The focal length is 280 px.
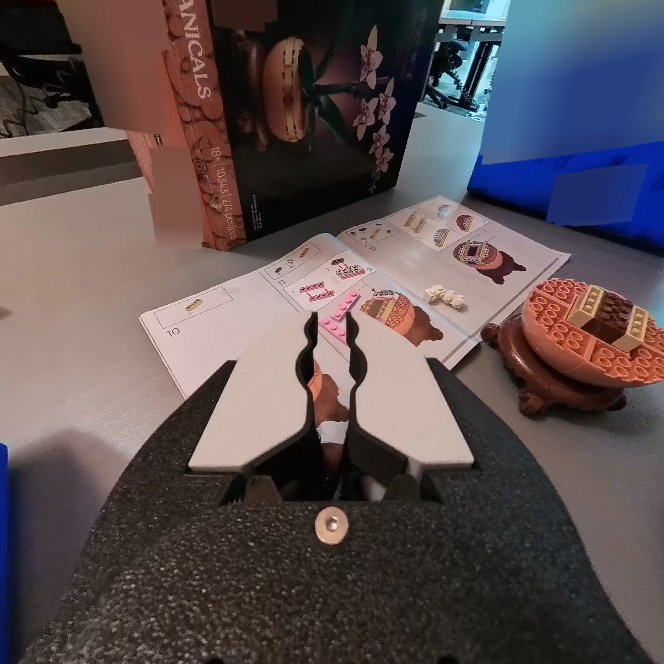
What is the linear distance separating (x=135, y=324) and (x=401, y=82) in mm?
336

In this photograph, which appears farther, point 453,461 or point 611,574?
point 611,574

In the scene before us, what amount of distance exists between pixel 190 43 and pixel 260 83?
0.049 meters

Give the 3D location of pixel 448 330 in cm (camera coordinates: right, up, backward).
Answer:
(9.0, 0.1, -21.5)

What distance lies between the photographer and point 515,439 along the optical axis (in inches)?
2.68

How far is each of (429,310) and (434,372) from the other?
0.149 m

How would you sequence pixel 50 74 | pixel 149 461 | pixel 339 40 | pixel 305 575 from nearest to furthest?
pixel 305 575
pixel 149 461
pixel 339 40
pixel 50 74

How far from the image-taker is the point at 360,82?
25.2 cm

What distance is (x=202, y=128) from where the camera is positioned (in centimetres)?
19.4

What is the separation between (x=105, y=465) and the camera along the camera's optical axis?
0.145 m

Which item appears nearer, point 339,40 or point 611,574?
point 611,574

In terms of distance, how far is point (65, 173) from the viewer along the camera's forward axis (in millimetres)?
333

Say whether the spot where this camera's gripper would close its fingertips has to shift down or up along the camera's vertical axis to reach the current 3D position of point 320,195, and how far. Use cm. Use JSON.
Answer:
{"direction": "up", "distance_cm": 14.0}

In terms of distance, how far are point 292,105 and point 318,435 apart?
25.2 cm

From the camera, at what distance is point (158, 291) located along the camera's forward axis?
22.7 centimetres

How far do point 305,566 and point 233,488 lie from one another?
23 millimetres

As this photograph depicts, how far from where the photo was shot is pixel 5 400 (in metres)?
0.161

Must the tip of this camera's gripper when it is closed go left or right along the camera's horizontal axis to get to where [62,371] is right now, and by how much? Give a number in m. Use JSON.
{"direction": "left", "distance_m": 0.170}

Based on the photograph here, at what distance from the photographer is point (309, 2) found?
0.622 feet

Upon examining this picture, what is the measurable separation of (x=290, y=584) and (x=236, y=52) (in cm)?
26.5

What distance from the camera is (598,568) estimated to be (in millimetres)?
135

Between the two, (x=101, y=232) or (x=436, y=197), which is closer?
(x=101, y=232)

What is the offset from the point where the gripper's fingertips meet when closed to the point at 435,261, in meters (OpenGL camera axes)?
(0.106, 0.063, -0.142)

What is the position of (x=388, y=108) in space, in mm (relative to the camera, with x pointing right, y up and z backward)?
(60, 234, -291)

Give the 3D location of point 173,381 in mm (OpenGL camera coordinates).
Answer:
(-102, -31, -178)

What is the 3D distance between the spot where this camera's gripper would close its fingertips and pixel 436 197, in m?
0.329

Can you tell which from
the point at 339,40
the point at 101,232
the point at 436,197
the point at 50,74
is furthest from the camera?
the point at 50,74
